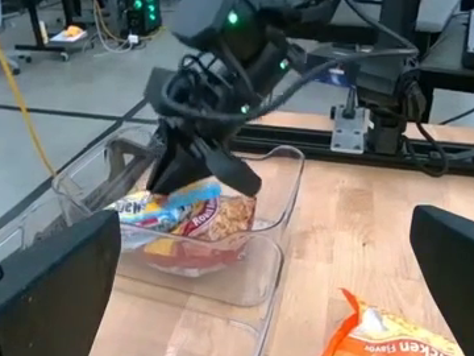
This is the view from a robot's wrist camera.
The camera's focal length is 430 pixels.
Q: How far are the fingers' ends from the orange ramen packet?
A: 11.4 in
